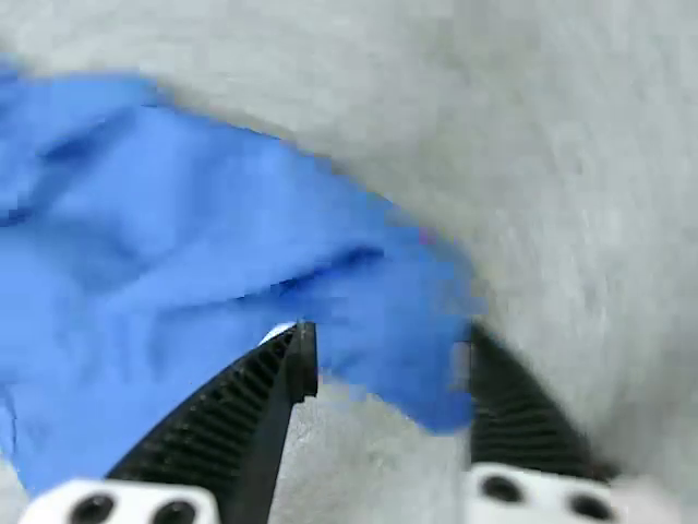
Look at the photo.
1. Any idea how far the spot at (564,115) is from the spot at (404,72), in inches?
Approximately 3.8 inches
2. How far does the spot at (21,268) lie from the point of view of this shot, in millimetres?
Approximately 263 millimetres
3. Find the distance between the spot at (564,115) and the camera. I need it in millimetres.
Approximately 286 millimetres
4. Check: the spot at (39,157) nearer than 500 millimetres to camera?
Yes
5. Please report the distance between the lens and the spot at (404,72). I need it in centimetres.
Approximately 27.9 centimetres
